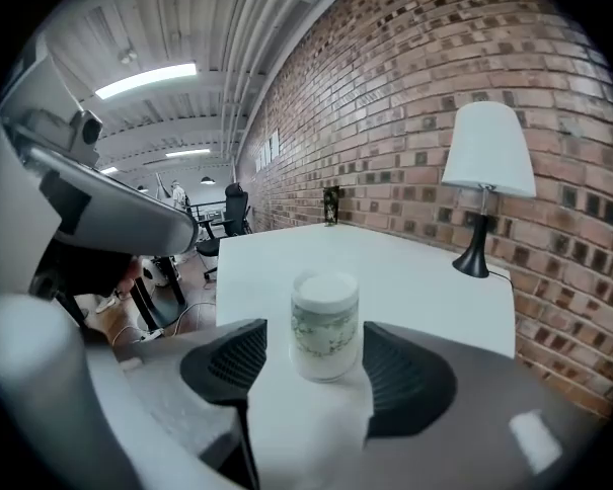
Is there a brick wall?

Yes, a brick wall runs along the right side.

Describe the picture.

A robot gripper is positioned around a pale container with a leafy pattern at a white table, with a lamp, a brick wall and an office chair in view.

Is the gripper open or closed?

Open, around the container

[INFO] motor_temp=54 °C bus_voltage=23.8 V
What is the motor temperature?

The motor temperature is 54 °C.

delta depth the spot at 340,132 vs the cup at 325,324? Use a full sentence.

The front-to-back separation from the cup at 325,324 back to the spot at 340,132 is 23.1 inches.

